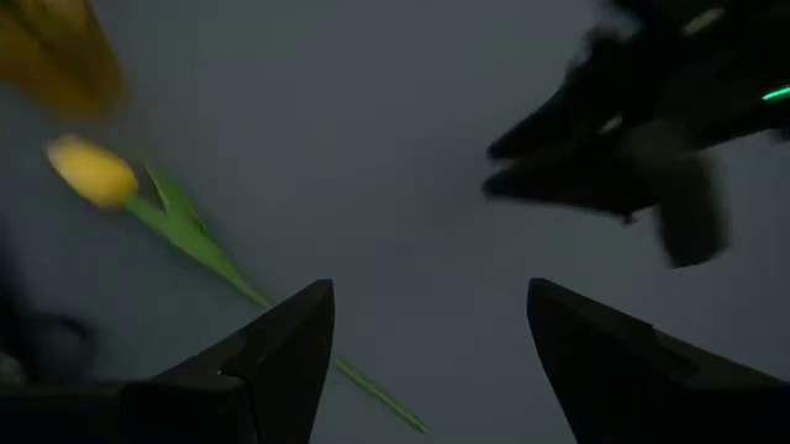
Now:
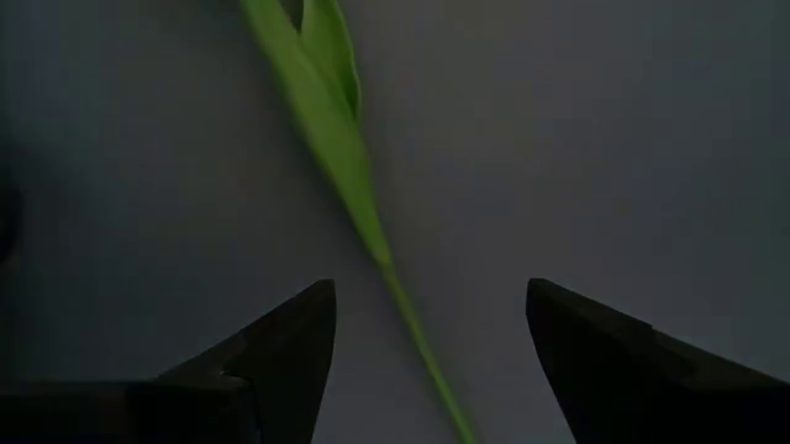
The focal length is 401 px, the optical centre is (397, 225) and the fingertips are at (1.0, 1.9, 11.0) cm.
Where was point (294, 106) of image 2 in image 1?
[174, 244]
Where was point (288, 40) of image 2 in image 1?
[160, 217]
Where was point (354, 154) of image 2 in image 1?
[213, 252]
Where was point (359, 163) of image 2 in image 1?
[217, 255]
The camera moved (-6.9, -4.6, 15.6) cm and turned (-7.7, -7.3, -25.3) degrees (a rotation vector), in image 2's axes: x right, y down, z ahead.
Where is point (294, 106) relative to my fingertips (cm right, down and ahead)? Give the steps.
In image 1: (174, 244)
Lens distortion: small, but the point shifts too little to triangulate reliably
Estimated depth ~ 12.0 cm
Right of the camera = (x - centre x) * depth / focal length = (294 - 397) * 12.0 / 401 = -3.1 cm
Down from the camera = (y - centre y) * depth / focal length = (106 - 225) * 12.0 / 401 = -3.6 cm
From the fingertips = (right, down, depth) - fingertips = (-3.1, -3.6, 12.0) - (1.0, 1.9, 11.0) = (-4.1, -5.5, 1.0) cm
Is that point where the fingertips would close? no
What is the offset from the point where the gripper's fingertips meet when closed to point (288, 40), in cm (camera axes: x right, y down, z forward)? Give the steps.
In image 1: (160, 217)
Lens distortion: small
Corrected for the turn = (160, 217) rotated by (7.7, 7.3, 25.3) degrees = (254, 79)
Disparity in y = 79 - 40 = 39 px
Pixels from centre = 79 - 225 = -146 px
Depth = (focal length * move down - pixels from centre * move ahead) / disparity = (401 * (-4.6) - (-146) * 15.6) / 39 = (-1844.6 - (-2277.6)) / 39 = 433 / 39 = 11.1 cm
Right of the camera = (x - centre x) * depth / focal length = (288 - 397) * 11.1 / 401 = -3.0 cm
Down from the camera = (y - centre y) * depth / focal length = (40 - 225) * 11.1 / 401 = -5.1 cm
From the fingertips = (right, down, depth) - fingertips = (-3.0, -5.1, 11.1) - (1.0, 1.9, 11.0) = (-4.0, -7.0, 0.1) cm
Is that point where the fingertips would close? no
